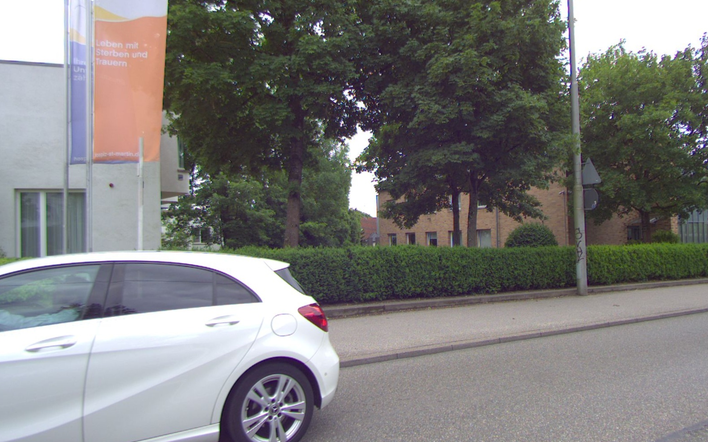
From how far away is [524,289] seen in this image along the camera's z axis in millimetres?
12473

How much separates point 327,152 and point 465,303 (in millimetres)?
29669

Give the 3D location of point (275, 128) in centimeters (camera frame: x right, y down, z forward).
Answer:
(-256, -291, 1447)

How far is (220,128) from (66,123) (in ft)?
13.3

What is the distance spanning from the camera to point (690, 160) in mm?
18906

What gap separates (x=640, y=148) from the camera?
1928cm

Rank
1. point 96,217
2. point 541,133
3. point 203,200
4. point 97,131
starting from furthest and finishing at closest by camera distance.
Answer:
point 203,200
point 96,217
point 541,133
point 97,131

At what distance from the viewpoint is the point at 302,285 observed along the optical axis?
343cm

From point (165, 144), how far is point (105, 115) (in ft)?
37.2

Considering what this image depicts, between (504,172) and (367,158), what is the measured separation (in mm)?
9771

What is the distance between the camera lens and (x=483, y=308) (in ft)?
32.2

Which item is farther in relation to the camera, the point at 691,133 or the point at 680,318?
the point at 691,133

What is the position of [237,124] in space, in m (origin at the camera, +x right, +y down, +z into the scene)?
(-4.27, -3.40, 16.24)

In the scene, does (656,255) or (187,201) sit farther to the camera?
(187,201)

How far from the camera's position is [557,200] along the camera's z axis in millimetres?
25123

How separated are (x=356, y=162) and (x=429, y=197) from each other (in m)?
3.78

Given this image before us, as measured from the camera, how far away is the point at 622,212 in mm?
22866

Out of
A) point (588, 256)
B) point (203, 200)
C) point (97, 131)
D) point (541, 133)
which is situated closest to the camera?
point (97, 131)

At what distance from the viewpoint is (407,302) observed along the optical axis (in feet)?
32.6

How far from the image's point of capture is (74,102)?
10.2 m

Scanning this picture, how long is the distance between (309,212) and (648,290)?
27.9 m

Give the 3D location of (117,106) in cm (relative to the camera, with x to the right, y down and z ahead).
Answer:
(-465, -217, 874)

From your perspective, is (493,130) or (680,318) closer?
(680,318)
